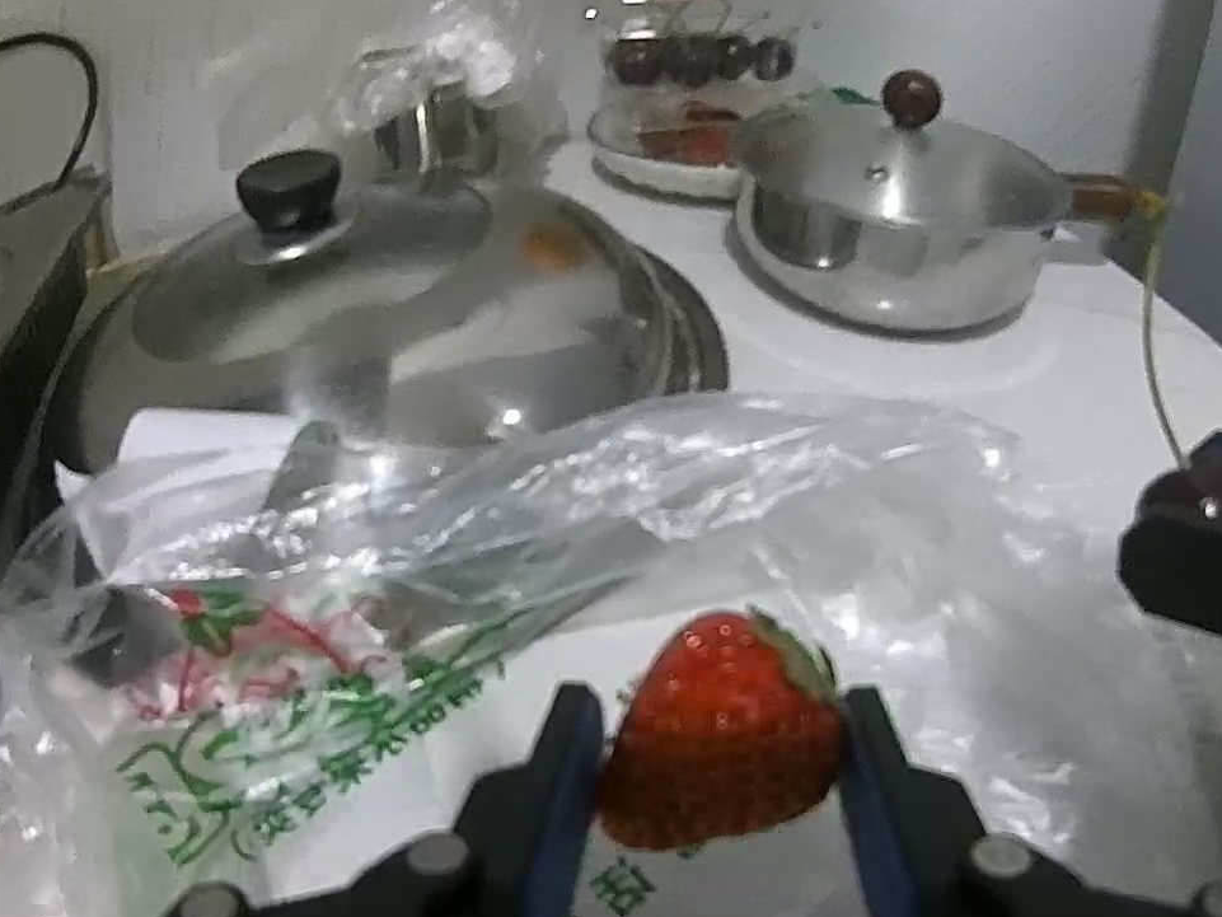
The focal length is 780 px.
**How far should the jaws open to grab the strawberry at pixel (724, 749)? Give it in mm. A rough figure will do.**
32

